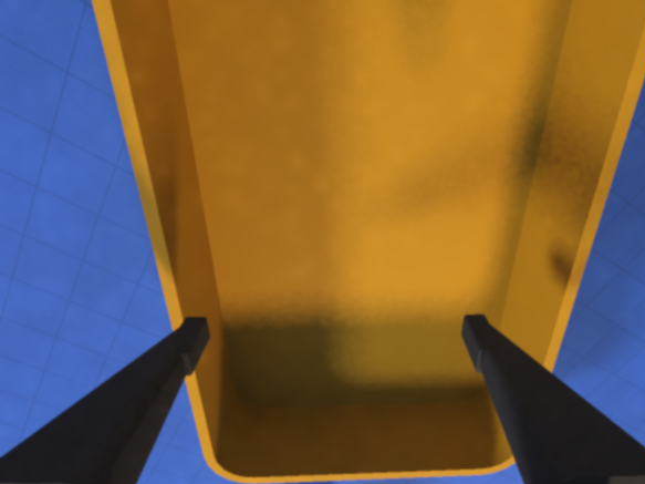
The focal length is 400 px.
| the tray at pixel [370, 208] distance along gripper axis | 6 centimetres. |
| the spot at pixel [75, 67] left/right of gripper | Left. |
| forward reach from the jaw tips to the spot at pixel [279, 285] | 5 centimetres. |
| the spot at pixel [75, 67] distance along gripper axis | 5 centimetres. |
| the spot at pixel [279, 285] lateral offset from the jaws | 3 centimetres to the left. |
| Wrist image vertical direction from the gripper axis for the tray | Up. |
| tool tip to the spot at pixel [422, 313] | 8 centimetres. |
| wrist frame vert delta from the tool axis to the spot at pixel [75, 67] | 8 centimetres up. |
